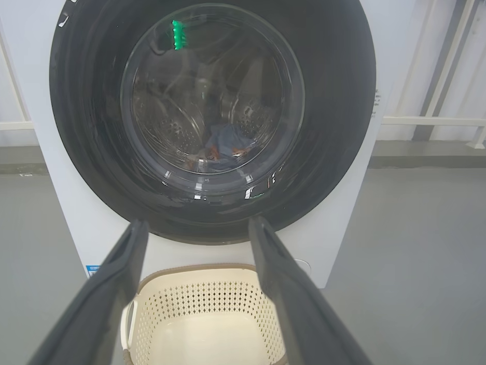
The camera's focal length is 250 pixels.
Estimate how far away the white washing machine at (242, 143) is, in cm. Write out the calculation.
Actual span ≈ 58.1 cm
Endpoints: (40, 143), (373, 143)
Span in the image = 373 − 40 = 333 px
Depth = focal length × actual span / span in the image = 250 × 58.1 / 333 = 43.6 cm
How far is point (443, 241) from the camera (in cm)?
77.9
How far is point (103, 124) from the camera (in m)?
0.413
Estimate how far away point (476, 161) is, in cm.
125.8
